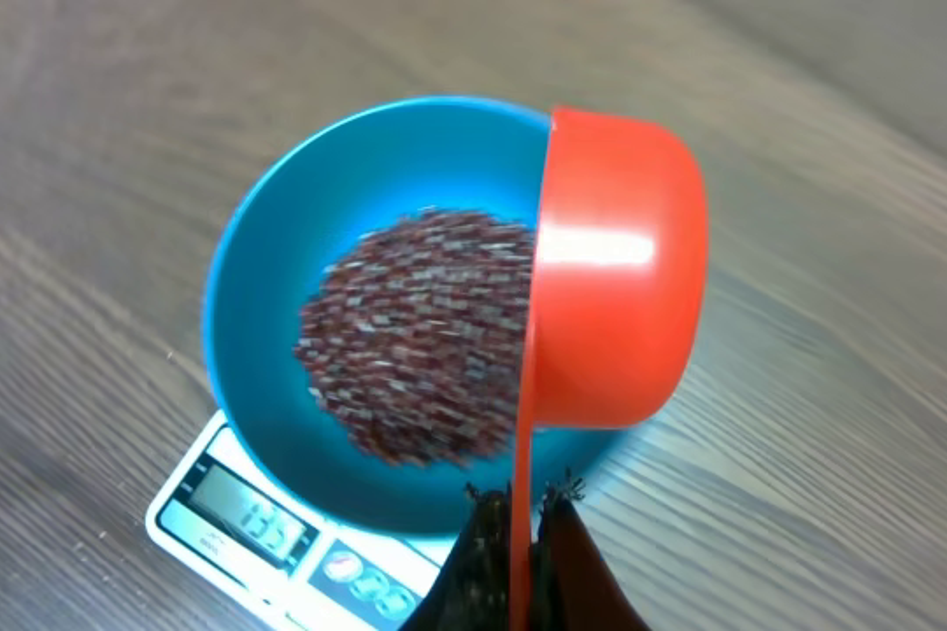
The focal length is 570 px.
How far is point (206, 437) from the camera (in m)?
0.263
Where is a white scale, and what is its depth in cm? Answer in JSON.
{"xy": [320, 575], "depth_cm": 25.5}
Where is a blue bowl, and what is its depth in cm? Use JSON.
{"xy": [444, 151], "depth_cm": 24.7}
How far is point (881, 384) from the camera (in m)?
0.322
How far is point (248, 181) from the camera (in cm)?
31.8
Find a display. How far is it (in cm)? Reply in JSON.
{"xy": [225, 498], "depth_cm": 25.9}
